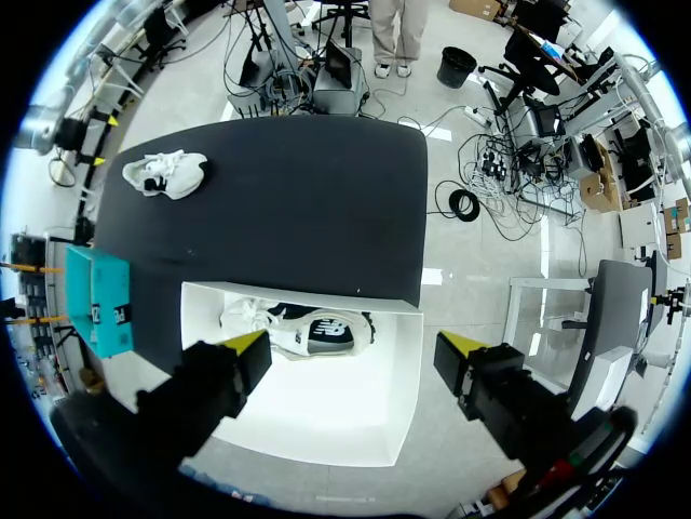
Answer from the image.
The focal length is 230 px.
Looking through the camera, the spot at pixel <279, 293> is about 358 mm away.
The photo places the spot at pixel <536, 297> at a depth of 1148 mm.
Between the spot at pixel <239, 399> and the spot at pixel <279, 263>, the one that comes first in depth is the spot at pixel <239, 399>.
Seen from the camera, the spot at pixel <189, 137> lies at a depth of 462 mm.
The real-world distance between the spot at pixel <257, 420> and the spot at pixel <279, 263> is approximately 368 mm.
